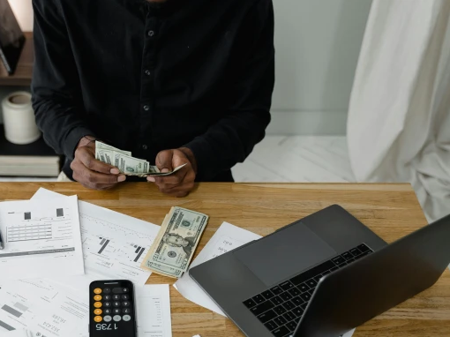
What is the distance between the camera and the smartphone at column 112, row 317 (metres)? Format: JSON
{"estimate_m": 1.45}

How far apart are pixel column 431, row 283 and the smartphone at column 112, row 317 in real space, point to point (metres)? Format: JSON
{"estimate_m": 0.53}

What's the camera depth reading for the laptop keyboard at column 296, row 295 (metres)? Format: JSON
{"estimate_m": 1.49}

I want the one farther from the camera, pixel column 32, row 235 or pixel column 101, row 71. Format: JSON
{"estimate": "pixel column 101, row 71"}

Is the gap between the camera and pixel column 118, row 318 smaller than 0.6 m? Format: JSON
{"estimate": false}

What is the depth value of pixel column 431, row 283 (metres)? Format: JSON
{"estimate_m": 1.51}

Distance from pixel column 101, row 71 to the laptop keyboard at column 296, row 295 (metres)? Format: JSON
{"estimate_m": 0.63}

